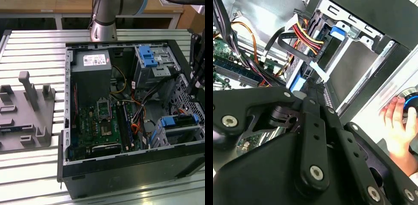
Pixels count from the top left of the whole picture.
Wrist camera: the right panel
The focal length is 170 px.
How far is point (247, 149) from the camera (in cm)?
46.1
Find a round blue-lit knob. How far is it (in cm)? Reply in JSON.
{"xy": [414, 100], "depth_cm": 40.8}
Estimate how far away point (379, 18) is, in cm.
17.4
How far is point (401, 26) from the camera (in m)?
0.179
